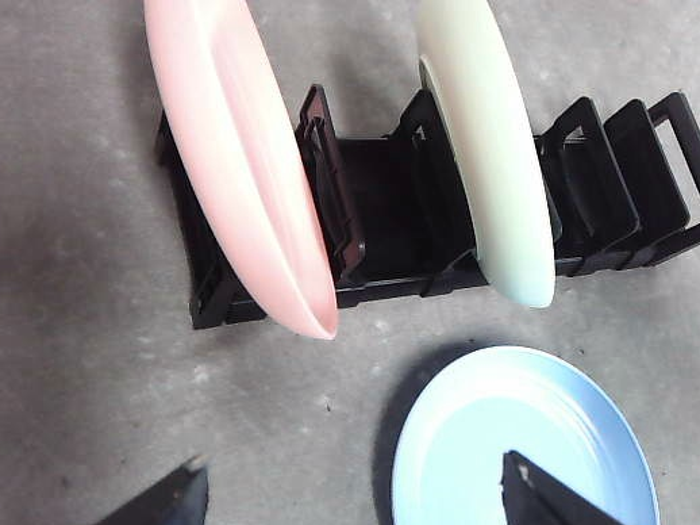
In the pointing direction, the distance still to close between the jaws and the green plate @ (x=487, y=149) is 193 mm.
The rack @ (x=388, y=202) lies roughly 323 mm from the fingertips.
Lining up the fingers on the green plate @ (x=487, y=149) means moving them 60 mm to the right and 47 mm up.
Relative to the jaws, the side-to-side position of the blue plate @ (x=475, y=474) is 75 mm to the right.
Seen from the hand camera, aiming at the blue plate @ (x=475, y=474) calls for a shift down.
The forward offset of the blue plate @ (x=475, y=474) from the gripper's fingertips along the gripper's axis is 232 mm.
